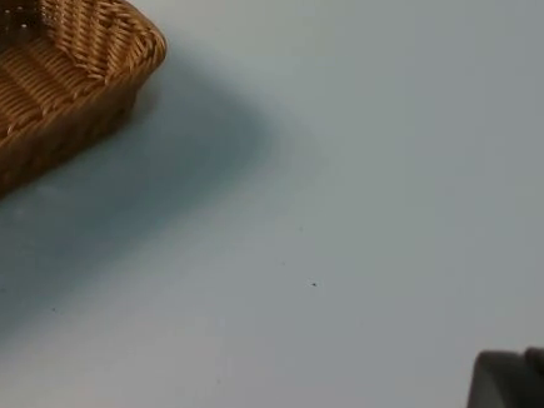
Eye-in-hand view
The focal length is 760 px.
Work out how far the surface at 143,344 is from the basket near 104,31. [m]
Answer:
I'd say 0.24 m.
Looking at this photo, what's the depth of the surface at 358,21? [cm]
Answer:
The depth is 63 cm.
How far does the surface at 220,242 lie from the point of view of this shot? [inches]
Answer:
Close to 19 in.
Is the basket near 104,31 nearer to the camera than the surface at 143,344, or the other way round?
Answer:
I'd say the surface at 143,344.
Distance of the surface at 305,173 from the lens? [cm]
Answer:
The depth is 51 cm.
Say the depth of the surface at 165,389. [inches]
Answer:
Somewhere near 16 in.
